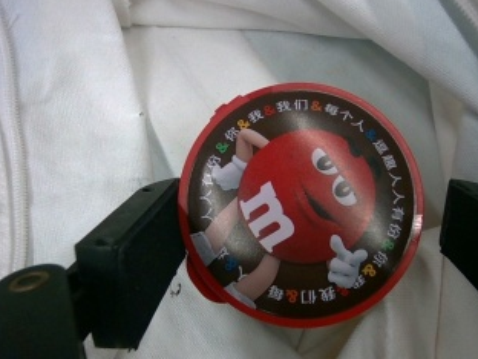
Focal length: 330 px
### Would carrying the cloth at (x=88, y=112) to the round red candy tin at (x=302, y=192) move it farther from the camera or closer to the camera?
closer

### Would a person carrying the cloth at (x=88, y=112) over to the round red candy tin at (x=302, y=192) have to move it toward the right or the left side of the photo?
right

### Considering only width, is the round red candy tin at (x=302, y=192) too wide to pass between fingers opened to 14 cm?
no

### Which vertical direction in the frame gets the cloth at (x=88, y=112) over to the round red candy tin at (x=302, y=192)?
down

